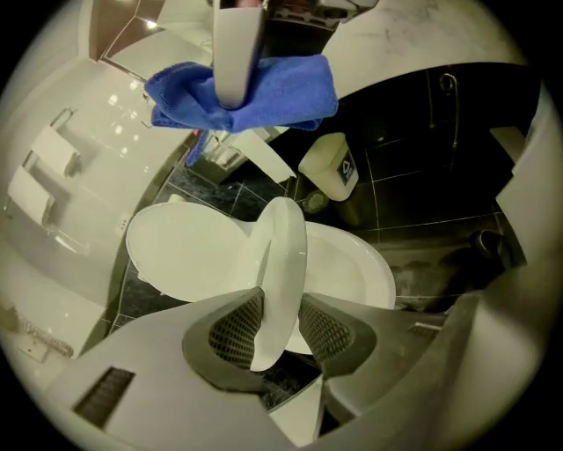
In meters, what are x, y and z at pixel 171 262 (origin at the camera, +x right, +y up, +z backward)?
(-0.372, -0.132, -0.373)

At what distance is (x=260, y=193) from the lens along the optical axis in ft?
3.20

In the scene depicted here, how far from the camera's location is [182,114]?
6.7cm

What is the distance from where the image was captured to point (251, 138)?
37.9cm

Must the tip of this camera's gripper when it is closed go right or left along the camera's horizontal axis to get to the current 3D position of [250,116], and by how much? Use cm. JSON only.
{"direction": "left", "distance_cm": 2.9}

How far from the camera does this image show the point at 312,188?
97.2 cm

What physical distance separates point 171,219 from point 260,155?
15.47 inches

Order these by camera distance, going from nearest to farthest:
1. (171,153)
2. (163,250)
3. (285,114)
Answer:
1. (285,114)
2. (163,250)
3. (171,153)

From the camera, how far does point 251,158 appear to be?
459 millimetres

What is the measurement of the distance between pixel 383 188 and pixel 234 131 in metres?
0.80

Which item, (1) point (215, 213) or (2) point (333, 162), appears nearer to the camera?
(1) point (215, 213)

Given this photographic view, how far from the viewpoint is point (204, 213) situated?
464 mm

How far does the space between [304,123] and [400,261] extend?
0.68m

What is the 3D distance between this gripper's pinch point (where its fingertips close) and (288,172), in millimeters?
460

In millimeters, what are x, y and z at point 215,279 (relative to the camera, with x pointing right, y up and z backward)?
(-234, -203, -441)

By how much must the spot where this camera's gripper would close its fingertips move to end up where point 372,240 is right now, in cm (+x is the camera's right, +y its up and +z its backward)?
(45.2, -2.8, -47.2)

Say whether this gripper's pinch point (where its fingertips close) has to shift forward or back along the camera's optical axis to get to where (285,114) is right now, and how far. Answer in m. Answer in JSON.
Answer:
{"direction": "back", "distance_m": 0.034}

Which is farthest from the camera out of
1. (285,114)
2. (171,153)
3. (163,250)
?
(171,153)

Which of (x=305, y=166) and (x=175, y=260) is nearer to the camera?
(x=175, y=260)

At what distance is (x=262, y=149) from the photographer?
412 millimetres

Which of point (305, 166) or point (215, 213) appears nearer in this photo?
point (215, 213)

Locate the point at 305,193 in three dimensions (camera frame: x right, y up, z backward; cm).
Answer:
(20.2, 24.3, -101.5)

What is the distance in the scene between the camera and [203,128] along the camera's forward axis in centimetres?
8.1

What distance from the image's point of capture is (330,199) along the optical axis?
2.737 ft

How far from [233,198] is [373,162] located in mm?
903

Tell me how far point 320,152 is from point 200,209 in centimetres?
62.8

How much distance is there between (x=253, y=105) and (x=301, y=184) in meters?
1.06
